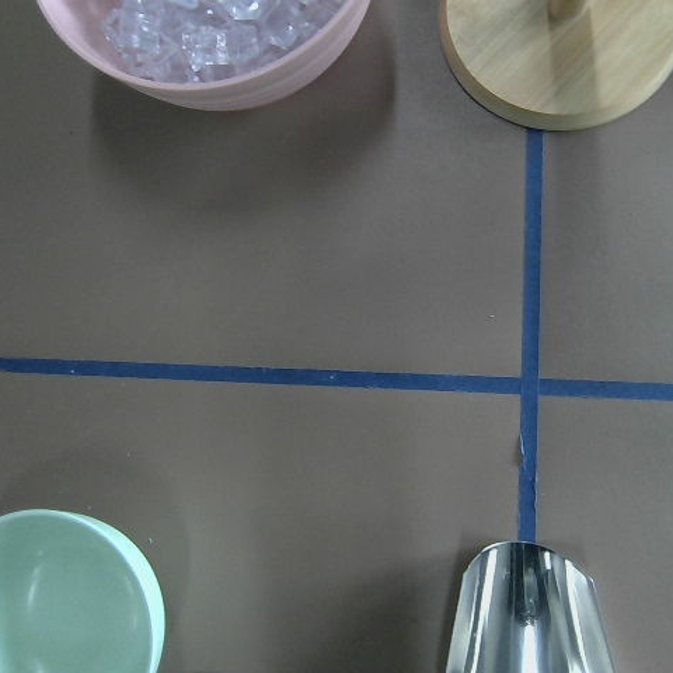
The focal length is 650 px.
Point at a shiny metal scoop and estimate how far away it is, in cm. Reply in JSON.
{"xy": [527, 617], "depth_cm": 35.3}
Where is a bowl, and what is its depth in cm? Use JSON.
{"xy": [45, 589], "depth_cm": 39.5}
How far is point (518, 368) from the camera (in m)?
0.388
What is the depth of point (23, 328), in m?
0.427
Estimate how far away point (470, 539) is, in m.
0.379
